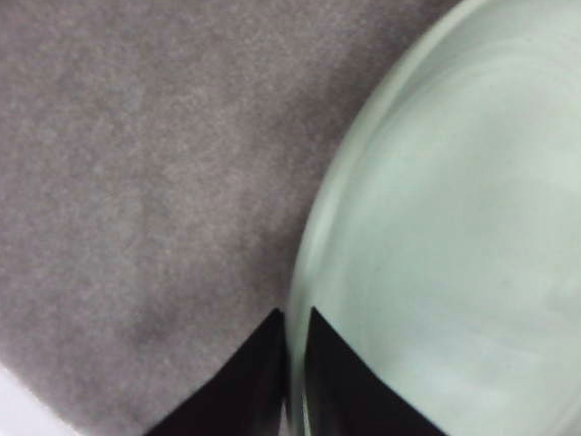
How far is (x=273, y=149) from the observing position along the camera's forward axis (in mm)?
163

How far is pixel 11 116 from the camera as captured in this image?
150 millimetres

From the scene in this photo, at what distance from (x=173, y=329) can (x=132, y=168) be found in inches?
2.31

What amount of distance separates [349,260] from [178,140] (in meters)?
0.07

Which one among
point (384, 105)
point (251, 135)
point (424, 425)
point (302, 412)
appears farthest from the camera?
point (251, 135)

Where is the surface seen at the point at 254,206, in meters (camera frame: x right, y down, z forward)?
(-0.013, -0.004, 0.165)

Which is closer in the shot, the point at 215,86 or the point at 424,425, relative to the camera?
the point at 424,425

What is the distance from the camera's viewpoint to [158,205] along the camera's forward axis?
0.16 m

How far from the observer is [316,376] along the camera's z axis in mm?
92

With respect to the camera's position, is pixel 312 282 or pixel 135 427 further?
pixel 135 427

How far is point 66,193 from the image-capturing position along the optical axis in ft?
0.51

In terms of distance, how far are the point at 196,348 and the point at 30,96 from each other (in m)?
0.10

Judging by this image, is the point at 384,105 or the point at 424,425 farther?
the point at 384,105

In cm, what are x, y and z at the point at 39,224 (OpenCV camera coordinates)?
(-8.4, 0.2, 15.5)

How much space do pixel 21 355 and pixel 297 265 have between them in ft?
0.35

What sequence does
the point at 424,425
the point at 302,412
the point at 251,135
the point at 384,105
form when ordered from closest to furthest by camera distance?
the point at 424,425, the point at 302,412, the point at 384,105, the point at 251,135

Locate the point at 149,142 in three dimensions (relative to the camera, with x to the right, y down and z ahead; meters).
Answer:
(-0.048, -0.026, 0.157)

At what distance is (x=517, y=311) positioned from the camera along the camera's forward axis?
173 millimetres

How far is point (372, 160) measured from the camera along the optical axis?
14.1 centimetres

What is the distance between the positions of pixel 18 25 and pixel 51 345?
4.18 inches

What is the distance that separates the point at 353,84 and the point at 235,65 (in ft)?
0.14

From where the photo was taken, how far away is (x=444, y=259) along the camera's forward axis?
0.528 ft

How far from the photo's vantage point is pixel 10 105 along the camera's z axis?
5.88 inches
